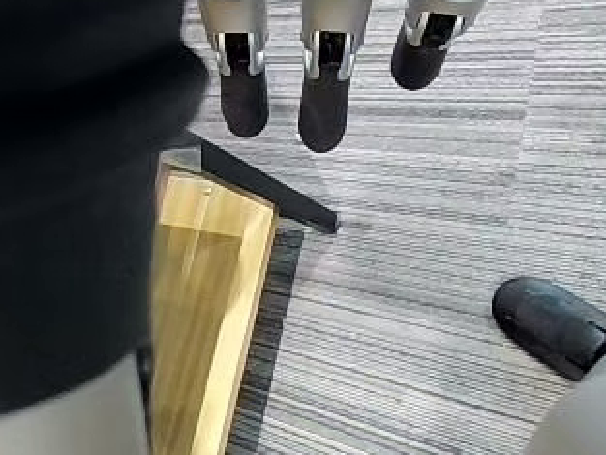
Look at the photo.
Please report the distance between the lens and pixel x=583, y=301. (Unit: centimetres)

54.3 centimetres

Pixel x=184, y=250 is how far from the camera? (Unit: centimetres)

63.8 centimetres

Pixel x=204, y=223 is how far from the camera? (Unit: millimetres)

632 millimetres

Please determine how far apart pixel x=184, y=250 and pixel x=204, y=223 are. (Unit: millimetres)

37 millimetres

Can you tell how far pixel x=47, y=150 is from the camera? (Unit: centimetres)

4.7 centimetres

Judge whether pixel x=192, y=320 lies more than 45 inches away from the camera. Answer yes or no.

No

